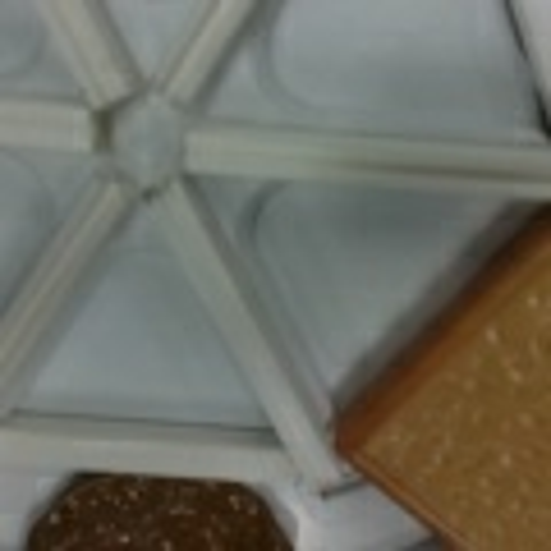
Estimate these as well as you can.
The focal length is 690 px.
In the actual world, the surface at (489, 470) is how far from the surface at (43, 378)? about 11.0 cm
Measure the surface at (185, 286) to the surface at (525, 273), straight line. about 7.7 cm
How far do you reckon the surface at (71, 273) is from the surface at (489, 98)? about 9.3 cm
Estimate the camera's range to the surface at (489, 470). about 16.4 cm
what depth is the surface at (185, 286) at about 16.4 cm
